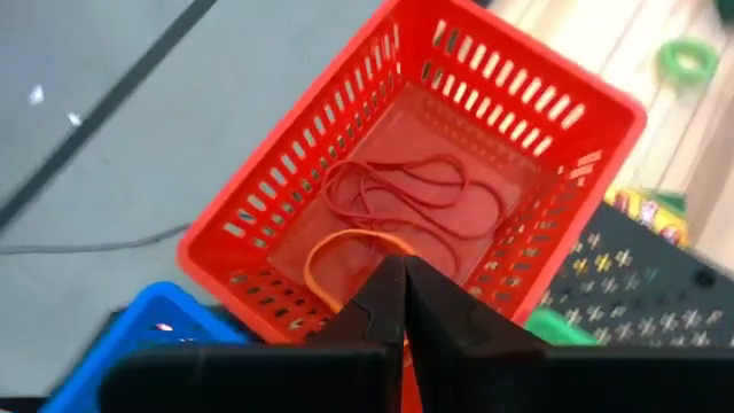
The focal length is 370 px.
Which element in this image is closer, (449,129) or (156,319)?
(156,319)

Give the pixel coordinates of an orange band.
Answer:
(343,248)

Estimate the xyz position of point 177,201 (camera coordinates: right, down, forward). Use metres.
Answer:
(-0.181, -0.008, 0.347)

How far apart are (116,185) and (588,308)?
397 mm

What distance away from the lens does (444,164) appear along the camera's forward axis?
0.197 m

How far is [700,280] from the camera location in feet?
0.609

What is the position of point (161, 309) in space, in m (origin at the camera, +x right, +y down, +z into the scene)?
(-0.076, 0.036, 0.134)

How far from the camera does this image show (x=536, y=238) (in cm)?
15.2

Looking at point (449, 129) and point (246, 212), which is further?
point (449, 129)

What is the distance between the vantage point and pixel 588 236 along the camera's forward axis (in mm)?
191

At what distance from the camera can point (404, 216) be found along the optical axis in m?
0.191

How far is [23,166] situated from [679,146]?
0.631 m

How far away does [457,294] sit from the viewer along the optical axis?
7.8 cm

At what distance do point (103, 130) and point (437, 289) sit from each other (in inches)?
16.22

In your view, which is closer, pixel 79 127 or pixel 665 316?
pixel 665 316

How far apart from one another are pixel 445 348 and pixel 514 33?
0.140m

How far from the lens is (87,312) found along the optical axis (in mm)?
324

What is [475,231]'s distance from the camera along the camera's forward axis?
0.189m
